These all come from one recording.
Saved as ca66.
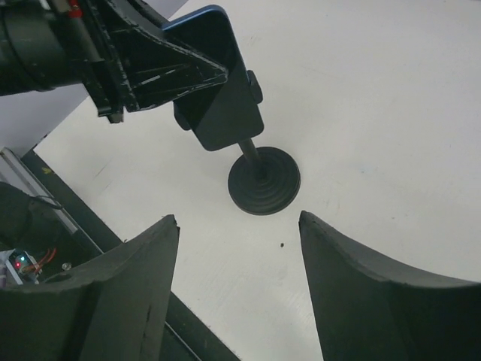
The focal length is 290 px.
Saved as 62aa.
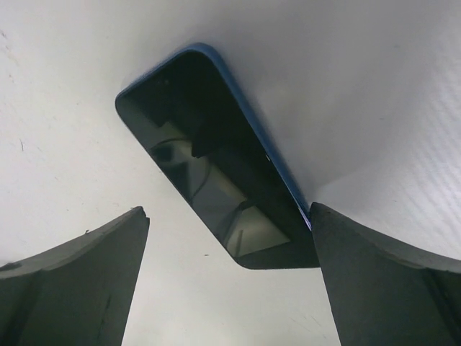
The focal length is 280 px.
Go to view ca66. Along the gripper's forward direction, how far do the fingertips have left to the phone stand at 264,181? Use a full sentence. The forward offset of the phone stand at 264,181 from the gripper's fingertips along the gripper's axis is 20.0 cm.
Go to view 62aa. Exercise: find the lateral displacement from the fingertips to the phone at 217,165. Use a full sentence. Seen from the wrist camera, the phone at 217,165 is offset from the fingertips by 0.6 cm left.
